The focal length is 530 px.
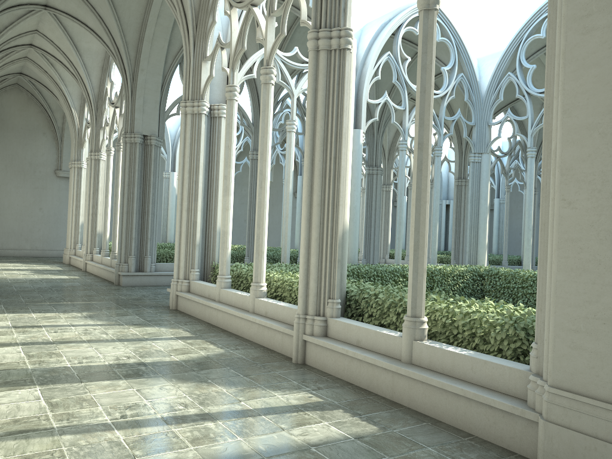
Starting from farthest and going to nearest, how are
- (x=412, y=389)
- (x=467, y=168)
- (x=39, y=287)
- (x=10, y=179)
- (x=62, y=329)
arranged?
1. (x=10, y=179)
2. (x=467, y=168)
3. (x=39, y=287)
4. (x=62, y=329)
5. (x=412, y=389)

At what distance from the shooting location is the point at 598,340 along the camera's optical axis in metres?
3.42

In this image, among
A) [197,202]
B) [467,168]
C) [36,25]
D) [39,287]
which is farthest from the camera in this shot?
[467,168]

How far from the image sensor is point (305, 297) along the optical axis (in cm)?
645

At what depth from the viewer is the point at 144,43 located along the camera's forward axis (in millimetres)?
13775

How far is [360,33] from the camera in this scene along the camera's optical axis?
13.8 metres

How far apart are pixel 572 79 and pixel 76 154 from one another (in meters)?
20.5

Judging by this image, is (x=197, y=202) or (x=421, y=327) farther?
(x=197, y=202)

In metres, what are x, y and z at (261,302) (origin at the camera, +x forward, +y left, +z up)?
(7.75, 0.65, -1.06)

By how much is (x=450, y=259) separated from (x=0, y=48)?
18.0 m

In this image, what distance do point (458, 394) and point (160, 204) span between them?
24910 millimetres

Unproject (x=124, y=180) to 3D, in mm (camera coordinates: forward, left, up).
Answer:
(14241, 4874, 1309)

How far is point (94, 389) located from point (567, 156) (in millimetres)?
4536

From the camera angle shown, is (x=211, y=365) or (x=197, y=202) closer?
(x=211, y=365)

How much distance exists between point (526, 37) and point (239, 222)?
63.4ft

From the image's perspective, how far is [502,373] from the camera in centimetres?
427

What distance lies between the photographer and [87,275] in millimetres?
16575

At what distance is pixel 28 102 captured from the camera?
2422 cm

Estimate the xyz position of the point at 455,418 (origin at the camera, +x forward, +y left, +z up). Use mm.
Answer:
(4457, -1259, -1586)

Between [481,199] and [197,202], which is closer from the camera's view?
[197,202]

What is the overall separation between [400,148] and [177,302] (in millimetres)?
6790

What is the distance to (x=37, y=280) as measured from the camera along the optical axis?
14.4 meters

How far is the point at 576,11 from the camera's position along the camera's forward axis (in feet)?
11.9
